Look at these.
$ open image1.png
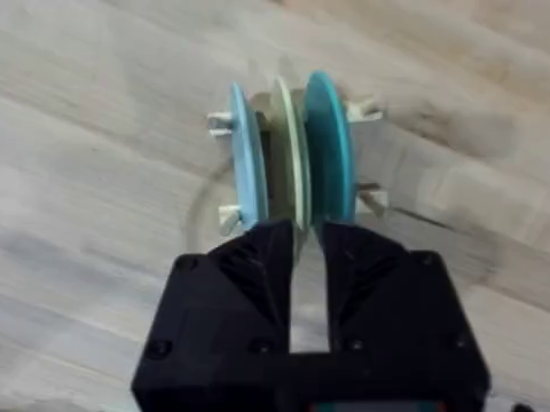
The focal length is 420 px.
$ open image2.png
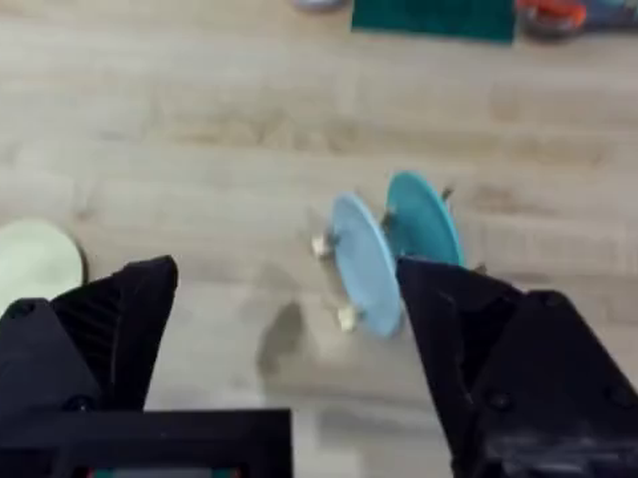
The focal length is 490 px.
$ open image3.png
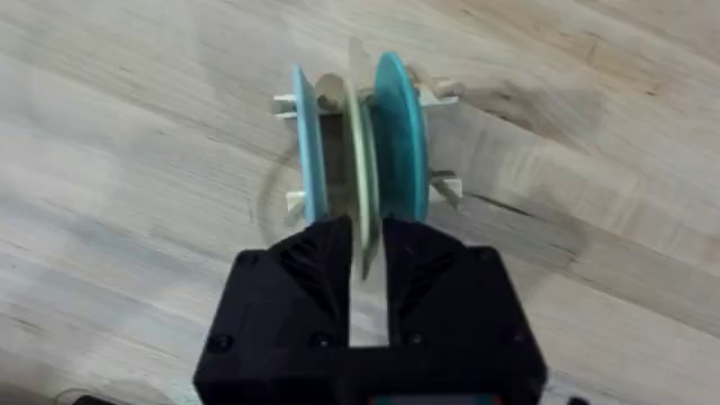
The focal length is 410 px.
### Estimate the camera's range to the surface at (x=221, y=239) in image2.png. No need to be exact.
approximately 0.44m

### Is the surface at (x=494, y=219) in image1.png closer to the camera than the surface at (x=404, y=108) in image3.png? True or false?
false

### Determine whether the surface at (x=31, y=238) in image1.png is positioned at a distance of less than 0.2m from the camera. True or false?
false

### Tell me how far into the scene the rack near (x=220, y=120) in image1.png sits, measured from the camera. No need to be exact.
approximately 0.30m

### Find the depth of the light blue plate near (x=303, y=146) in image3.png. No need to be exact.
approximately 0.20m

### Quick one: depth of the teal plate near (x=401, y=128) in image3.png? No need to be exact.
approximately 0.21m

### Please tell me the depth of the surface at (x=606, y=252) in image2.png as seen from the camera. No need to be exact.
approximately 0.44m

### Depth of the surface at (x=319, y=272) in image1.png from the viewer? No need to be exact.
approximately 0.33m

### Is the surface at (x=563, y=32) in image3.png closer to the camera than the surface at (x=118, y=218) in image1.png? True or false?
true

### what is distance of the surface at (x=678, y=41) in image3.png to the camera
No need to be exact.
approximately 0.29m

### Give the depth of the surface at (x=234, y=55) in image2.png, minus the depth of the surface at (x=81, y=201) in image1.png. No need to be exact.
0.16m

